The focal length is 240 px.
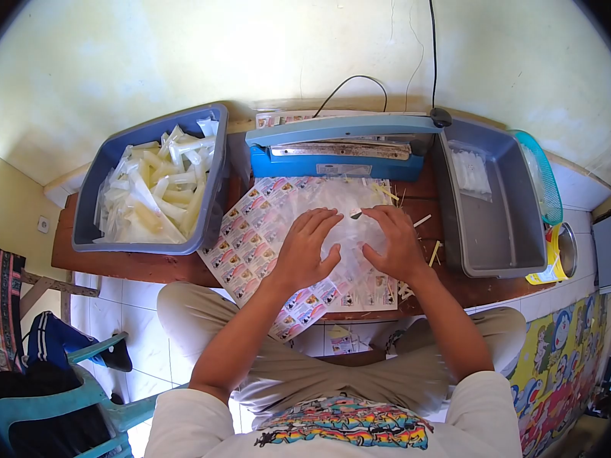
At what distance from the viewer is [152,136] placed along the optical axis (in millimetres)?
514

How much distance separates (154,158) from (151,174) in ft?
0.165

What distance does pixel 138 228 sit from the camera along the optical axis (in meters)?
0.435

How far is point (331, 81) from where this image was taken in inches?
17.87

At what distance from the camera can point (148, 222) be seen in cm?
44.9

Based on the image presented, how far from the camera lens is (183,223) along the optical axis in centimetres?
46.1

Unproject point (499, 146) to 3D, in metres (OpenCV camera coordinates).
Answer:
(0.578, -0.251, 0.483)

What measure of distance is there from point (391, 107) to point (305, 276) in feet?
1.532

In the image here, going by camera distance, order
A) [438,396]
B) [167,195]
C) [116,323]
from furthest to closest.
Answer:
1. [116,323]
2. [167,195]
3. [438,396]

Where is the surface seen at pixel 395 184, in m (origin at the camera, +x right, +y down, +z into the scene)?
(0.220, -0.110, 0.535)

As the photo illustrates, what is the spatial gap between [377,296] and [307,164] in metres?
0.325

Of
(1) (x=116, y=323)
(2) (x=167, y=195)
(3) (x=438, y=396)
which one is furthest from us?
(1) (x=116, y=323)

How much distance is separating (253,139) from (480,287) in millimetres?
644

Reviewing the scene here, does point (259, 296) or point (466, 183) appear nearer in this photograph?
point (259, 296)

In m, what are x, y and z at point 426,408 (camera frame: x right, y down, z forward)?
(0.261, 0.376, 0.337)

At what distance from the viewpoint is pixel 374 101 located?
499 mm

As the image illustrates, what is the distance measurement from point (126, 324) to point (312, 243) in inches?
38.61

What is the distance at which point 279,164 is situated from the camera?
1.655ft

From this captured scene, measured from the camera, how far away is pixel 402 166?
0.481 meters

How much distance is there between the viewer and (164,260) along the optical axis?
1.702 ft

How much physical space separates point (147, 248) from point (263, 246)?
25.0cm

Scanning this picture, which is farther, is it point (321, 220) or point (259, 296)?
point (321, 220)

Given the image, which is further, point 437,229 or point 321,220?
point 437,229
